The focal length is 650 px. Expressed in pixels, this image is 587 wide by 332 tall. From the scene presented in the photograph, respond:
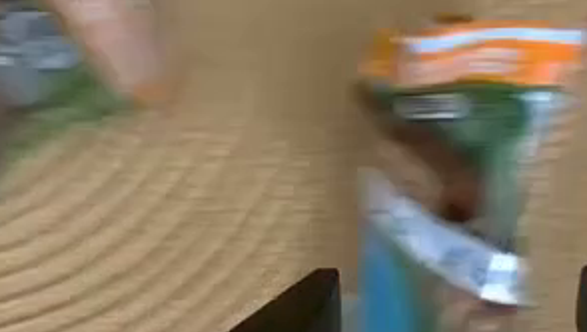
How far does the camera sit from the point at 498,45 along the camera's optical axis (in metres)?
0.112

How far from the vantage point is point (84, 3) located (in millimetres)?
136

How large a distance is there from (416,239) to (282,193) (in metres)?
0.034

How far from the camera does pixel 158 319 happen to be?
0.495ft

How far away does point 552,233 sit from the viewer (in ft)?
0.467

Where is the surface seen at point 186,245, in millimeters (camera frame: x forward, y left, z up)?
(147, 23, -17)

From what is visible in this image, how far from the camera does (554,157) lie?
13.9 cm

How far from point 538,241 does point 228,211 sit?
2.77 inches

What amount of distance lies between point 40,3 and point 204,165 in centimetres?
4.4

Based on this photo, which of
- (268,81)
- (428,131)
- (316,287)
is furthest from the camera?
(268,81)

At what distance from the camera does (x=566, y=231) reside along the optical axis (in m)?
0.142

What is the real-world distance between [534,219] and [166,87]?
0.281 ft

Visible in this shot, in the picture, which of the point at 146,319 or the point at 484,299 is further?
the point at 146,319

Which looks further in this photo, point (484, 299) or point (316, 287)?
point (484, 299)

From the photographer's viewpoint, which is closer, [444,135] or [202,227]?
[444,135]

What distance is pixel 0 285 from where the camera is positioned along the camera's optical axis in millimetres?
151

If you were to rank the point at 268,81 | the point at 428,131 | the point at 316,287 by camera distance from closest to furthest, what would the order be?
the point at 316,287
the point at 428,131
the point at 268,81

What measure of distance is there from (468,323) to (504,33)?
0.055m

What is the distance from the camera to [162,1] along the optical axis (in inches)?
5.41

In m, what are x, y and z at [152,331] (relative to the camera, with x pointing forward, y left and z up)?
(0.151, 0.031, -0.037)

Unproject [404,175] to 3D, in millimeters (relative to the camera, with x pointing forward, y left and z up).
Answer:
(123, -22, -2)

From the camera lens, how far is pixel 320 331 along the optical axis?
0.287ft

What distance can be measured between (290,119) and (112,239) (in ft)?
0.154
